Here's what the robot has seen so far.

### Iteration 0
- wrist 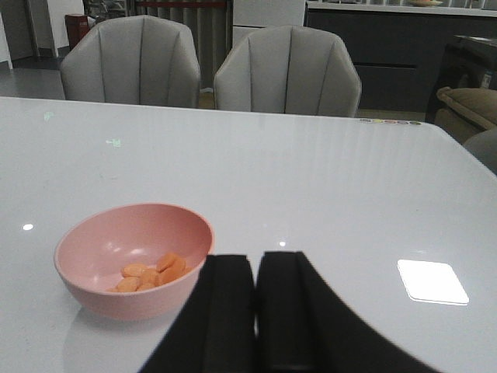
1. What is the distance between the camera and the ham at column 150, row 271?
370 millimetres
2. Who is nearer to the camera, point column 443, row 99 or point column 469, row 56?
point column 443, row 99
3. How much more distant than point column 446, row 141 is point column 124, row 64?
602 millimetres
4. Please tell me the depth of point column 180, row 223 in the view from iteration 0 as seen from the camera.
392 millimetres
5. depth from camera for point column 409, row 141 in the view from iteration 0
767 millimetres

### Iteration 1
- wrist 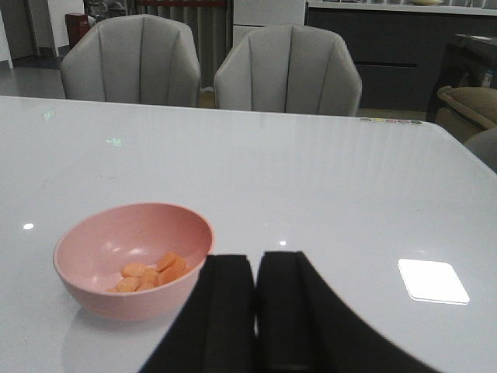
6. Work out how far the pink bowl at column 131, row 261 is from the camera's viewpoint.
384 millimetres
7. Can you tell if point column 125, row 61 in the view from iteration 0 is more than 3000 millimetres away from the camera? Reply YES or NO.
NO

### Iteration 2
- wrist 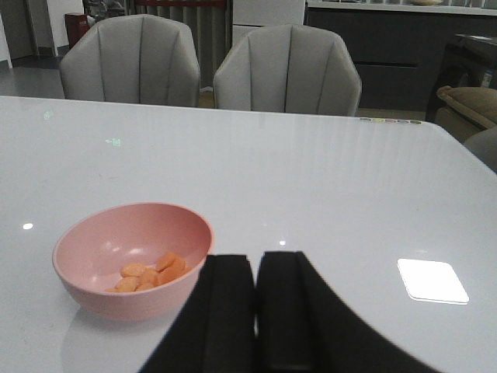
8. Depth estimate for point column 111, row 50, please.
1358 millimetres
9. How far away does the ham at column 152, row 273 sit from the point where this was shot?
363 millimetres
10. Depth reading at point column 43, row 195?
518 millimetres
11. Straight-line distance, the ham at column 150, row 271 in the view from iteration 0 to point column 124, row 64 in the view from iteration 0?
1177 millimetres
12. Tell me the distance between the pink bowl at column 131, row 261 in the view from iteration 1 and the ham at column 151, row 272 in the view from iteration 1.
32 millimetres
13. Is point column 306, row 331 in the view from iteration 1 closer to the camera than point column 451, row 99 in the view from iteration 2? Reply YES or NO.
YES
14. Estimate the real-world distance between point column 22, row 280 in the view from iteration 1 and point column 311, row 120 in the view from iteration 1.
648 millimetres
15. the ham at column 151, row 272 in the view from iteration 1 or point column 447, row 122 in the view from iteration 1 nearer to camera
the ham at column 151, row 272 in the view from iteration 1
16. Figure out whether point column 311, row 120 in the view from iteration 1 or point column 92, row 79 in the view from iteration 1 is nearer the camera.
point column 311, row 120 in the view from iteration 1
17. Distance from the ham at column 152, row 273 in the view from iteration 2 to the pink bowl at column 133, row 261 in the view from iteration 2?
32 millimetres
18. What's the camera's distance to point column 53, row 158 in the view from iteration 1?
628 millimetres
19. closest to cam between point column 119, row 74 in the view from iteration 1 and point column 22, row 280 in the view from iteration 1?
point column 22, row 280 in the view from iteration 1
